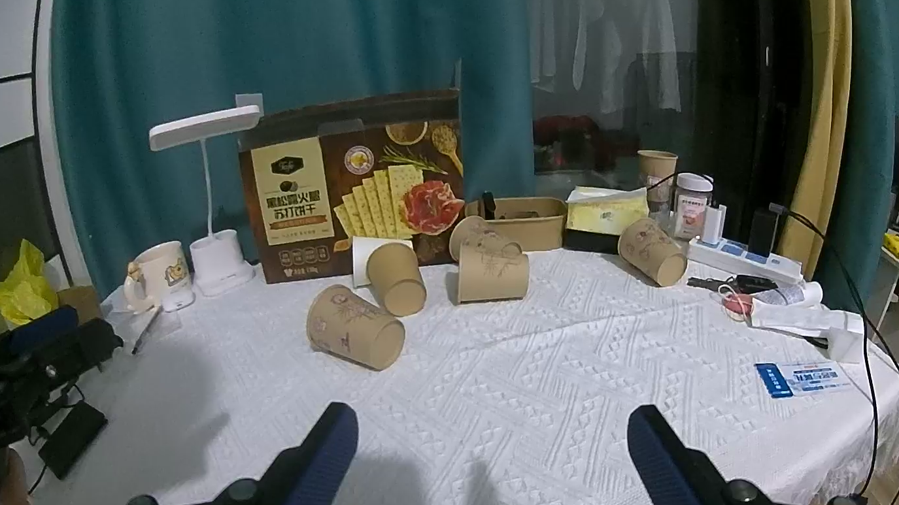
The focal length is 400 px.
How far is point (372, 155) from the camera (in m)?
0.509
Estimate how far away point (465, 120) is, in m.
0.602
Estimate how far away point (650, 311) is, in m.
0.455
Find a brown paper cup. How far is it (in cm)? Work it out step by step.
Pixel: (344, 324)
Edge pixels: (339, 355), (371, 303)
Apparent size = sqrt((371 - 339)^2 + (355 - 303)^2) = 61 px
Physical size ≈ 6.0 cm
Distance from the camera = focal length * physical size / apparent size = 400 * 6.0 / 61 = 39.3 cm
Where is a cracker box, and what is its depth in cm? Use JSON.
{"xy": [369, 168], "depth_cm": 51.7}
